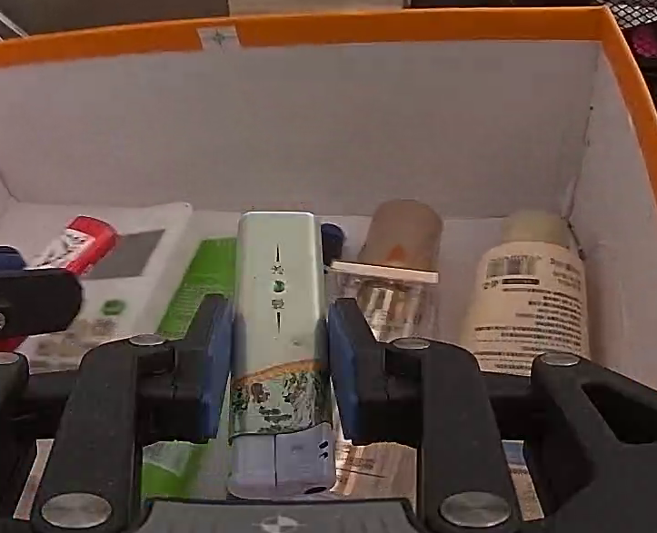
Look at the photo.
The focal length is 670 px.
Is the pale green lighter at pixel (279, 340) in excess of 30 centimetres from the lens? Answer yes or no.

No

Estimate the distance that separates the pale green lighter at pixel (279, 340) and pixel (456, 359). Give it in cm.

~5.5 centimetres

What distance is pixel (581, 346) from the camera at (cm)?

~21.4 centimetres

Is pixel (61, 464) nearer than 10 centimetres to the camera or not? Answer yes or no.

Yes

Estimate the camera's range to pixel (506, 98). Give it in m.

~0.235 metres

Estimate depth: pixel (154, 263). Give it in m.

~0.255 metres

